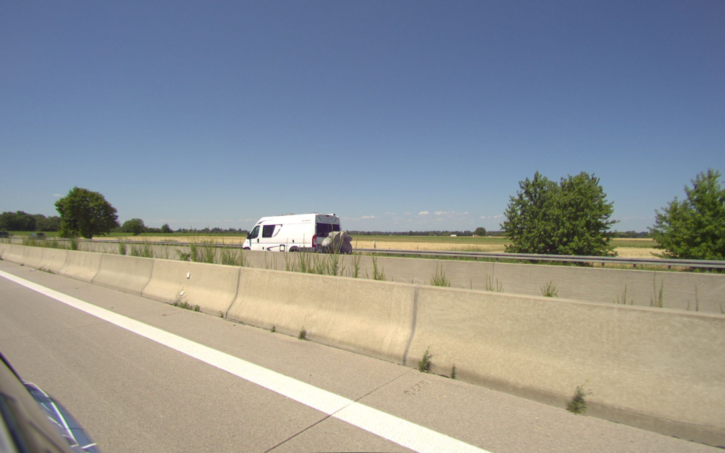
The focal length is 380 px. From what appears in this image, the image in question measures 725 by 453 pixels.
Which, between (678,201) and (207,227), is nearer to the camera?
(207,227)

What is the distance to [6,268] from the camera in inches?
614

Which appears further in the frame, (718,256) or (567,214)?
(567,214)

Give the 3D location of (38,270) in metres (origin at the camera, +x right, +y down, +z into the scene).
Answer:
(-12.26, 1.70, 14.51)

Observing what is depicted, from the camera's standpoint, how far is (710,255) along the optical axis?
63.4 feet

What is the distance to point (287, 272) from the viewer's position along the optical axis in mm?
8753

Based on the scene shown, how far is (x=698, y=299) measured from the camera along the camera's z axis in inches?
172

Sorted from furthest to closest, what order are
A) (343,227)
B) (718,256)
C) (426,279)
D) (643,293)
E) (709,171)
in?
(709,171) → (718,256) → (343,227) → (426,279) → (643,293)

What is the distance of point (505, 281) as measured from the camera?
5.78 meters

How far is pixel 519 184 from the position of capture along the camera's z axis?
2542 cm

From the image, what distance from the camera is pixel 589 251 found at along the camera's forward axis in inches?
904

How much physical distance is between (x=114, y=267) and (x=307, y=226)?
9.08m

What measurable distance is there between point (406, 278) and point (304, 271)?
2.68 meters

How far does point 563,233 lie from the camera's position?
23.6 meters

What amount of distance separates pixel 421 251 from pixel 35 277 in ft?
65.8

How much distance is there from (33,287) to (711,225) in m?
28.6

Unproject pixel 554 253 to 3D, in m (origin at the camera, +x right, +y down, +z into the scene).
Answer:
(12.89, 1.78, 24.59)

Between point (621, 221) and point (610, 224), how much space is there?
591 millimetres

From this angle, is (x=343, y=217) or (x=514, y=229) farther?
(x=514, y=229)

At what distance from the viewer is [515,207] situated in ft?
85.4

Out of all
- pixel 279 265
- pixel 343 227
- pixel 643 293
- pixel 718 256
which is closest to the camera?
pixel 643 293

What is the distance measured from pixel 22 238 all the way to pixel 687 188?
1651 inches

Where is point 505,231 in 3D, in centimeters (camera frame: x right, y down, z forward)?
(1067, 48, 2697)
